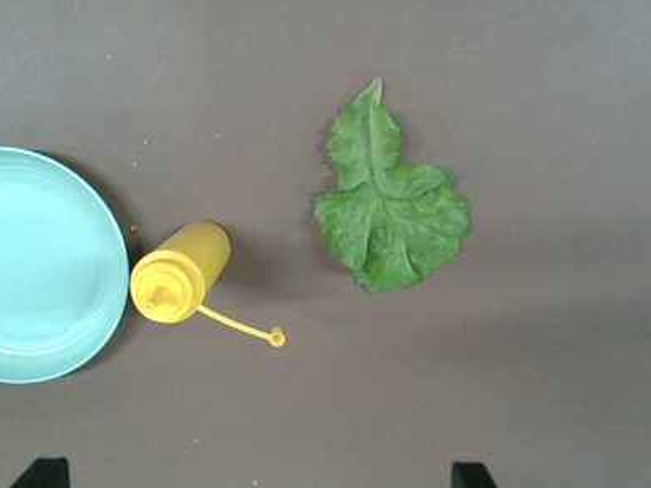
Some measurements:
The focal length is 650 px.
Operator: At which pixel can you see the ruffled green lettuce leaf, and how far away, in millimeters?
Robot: (385,195), 530 millimetres
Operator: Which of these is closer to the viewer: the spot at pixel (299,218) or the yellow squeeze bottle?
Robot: the yellow squeeze bottle
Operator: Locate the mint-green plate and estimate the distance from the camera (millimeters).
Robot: (5,262), 539 millimetres
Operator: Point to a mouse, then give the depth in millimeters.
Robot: not in the image
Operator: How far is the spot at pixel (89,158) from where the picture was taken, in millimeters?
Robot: 529 millimetres
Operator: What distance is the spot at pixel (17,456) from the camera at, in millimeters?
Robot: 580 millimetres
